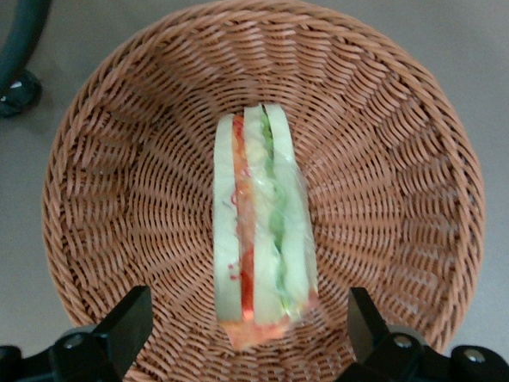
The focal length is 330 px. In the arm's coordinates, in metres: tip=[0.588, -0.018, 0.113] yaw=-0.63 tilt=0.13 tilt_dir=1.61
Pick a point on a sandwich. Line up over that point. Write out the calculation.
Sandwich: at (258, 224)
Going straight down, the gripper lands at: (252, 291)
Gap right in the image ≈ 0.002 m
Gap up in the image ≈ 0.033 m
Image right, in the arm's axes = (cos(yaw), sin(yaw)) = (cos(-0.63), sin(-0.63)) = (0.808, -0.589)
Image up, in the arm's axes = (-sin(yaw), cos(yaw)) = (0.589, 0.808)
Move = gap right × image right + gap up × image up = 0.002 × (0.808, -0.589) + 0.033 × (0.589, 0.808) = (0.021, 0.025) m
Goal = tip + move = (0.588, -0.018) + (0.021, 0.025) = (0.609, 0.007) m
Length of the move = √(0.021² + 0.025²) = 0.033 m
Lined up to begin with (within 0.02 m)? 0.033 ≥ 0.02, so no
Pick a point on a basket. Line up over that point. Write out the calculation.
Basket: at (387, 190)
Going straight down, the gripper lands at: (252, 291)
Gap right in the image ≈ 0.087 m
Gap up in the image ≈ 0.041 m
Image right, in the arm's axes = (cos(yaw), sin(yaw)) = (cos(-0.63), sin(-0.63)) = (0.808, -0.589)
Image up, in the arm's axes = (-sin(yaw), cos(yaw)) = (0.589, 0.808)
Move = gap right × image right + gap up × image up = 0.087 × (0.808, -0.589) + 0.041 × (0.589, 0.808) = (0.094, -0.018) m
Goal = tip + move = (0.588, -0.018) + (0.094, -0.018) = (0.682, -0.036) m
Length of the move = √(0.094² + (-0.018)²) = 0.096 m
Lined up to begin with (within 0.02 m)? 0.096 ≥ 0.02, so no
